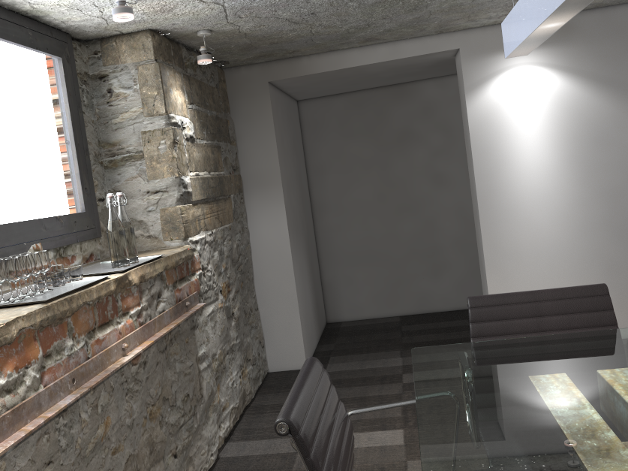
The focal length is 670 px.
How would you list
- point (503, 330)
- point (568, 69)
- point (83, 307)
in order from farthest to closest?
point (568, 69) → point (503, 330) → point (83, 307)

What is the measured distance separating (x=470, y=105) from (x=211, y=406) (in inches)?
99.3

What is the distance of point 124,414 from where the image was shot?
2.39 meters

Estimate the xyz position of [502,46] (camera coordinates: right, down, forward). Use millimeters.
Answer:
(1223, -1229, 4321)

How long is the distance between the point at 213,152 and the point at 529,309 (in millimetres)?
2266

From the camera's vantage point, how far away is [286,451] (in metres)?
3.32

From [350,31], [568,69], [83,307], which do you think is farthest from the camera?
[568,69]

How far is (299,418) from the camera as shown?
1.47 metres

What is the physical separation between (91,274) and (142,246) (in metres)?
0.82

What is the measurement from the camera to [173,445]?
2834 mm

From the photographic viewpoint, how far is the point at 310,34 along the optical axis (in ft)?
12.6

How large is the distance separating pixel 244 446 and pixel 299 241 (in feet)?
6.35

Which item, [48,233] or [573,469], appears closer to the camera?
[573,469]

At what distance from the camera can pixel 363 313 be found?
600 centimetres

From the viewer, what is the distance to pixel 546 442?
56.5 inches

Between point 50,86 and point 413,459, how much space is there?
7.65 ft

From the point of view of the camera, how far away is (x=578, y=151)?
14.2 feet

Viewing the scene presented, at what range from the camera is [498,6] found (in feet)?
12.4

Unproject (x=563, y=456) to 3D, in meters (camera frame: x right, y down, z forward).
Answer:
(0.50, 0.44, 1.36)

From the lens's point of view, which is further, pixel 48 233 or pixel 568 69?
pixel 568 69

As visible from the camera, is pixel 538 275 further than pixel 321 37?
Yes

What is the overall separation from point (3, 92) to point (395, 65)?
9.40 feet

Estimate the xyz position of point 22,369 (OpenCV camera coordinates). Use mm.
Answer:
(-783, 359, 1784)
